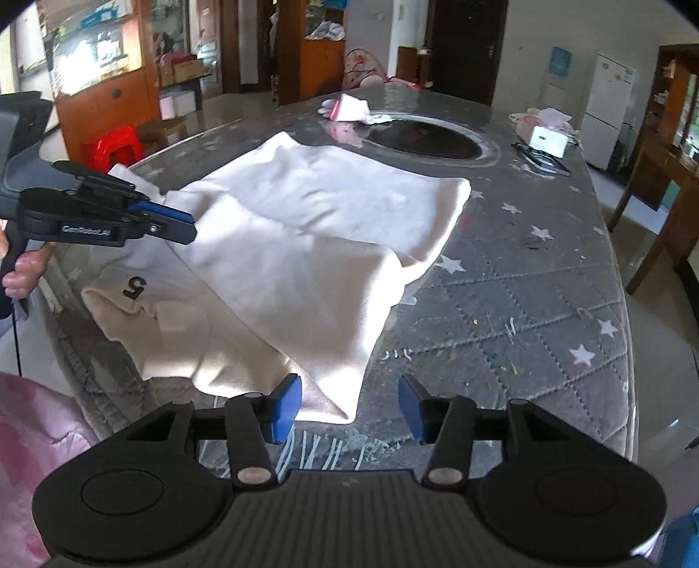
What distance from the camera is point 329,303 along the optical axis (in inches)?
7.87

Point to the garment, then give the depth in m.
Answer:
(332, 406), 0.162 m

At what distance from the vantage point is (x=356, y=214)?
29.6 cm

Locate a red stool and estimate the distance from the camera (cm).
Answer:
[114,144], 130.1 cm

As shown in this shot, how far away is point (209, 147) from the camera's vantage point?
1.474ft

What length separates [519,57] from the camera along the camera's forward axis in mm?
2791

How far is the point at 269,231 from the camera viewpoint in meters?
0.26

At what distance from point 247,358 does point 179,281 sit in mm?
95

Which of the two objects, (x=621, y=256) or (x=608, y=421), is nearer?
(x=608, y=421)

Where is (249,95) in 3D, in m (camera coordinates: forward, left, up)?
(3.756, 1.414, 2.918)

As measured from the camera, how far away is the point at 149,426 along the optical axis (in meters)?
0.07

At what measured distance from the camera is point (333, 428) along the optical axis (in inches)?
6.42

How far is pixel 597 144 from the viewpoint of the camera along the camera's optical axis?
259.6 centimetres

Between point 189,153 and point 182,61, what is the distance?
4.00 metres

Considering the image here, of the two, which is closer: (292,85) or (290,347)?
(290,347)

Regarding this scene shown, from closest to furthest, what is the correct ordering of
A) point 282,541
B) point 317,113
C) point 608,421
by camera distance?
point 282,541, point 608,421, point 317,113

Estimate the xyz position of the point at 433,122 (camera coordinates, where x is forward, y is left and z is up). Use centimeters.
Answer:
(60.8, -18.1, 38.8)

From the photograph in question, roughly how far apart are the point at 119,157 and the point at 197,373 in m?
1.93

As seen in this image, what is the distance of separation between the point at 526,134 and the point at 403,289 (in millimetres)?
593
